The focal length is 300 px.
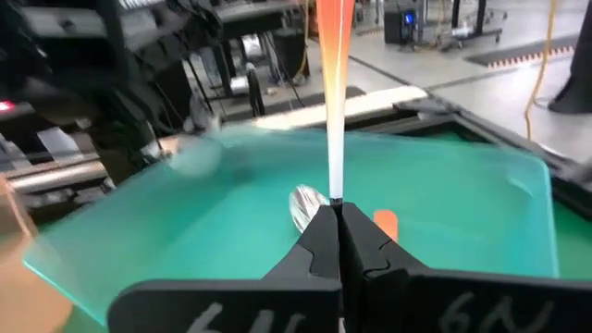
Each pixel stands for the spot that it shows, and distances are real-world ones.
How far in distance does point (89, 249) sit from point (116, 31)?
0.139 m

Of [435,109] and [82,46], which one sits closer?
[82,46]

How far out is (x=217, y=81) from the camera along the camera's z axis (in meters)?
3.179

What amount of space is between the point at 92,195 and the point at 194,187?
0.144 meters

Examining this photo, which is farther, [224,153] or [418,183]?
[224,153]

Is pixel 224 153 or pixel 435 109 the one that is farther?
pixel 435 109

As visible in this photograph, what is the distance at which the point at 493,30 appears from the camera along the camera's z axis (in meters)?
3.661

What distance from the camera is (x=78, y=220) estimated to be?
0.631 feet

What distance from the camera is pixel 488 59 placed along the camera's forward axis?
309.8cm

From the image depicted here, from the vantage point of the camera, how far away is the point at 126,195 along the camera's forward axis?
0.707 ft

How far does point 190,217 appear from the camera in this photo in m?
0.261

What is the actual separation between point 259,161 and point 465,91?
2.789 m

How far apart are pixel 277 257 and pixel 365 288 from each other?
167 millimetres

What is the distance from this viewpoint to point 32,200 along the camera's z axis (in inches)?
12.48

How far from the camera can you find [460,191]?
0.206 meters

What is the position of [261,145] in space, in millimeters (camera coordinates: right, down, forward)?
(-35, -21, 285)

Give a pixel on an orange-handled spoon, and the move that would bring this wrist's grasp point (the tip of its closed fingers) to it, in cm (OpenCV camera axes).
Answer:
[333,83], offset (0.2, -4.8, -0.2)

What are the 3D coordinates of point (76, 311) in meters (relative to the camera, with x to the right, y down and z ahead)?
(-0.157, 0.101, 0.209)
